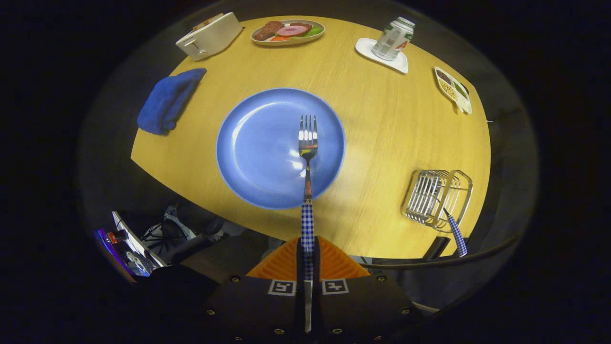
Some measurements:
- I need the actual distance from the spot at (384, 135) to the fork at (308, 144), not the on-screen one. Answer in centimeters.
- 15.6 cm
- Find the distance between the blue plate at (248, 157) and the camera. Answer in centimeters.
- 24.4 cm
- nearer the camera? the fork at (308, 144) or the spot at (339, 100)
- the fork at (308, 144)
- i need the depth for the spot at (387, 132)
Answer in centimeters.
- 24.7 cm
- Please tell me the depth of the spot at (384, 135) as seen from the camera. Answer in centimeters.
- 24.7 cm
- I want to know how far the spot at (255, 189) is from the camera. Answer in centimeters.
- 24.3 cm
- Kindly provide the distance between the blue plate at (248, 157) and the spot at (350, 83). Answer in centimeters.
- 24.7 cm
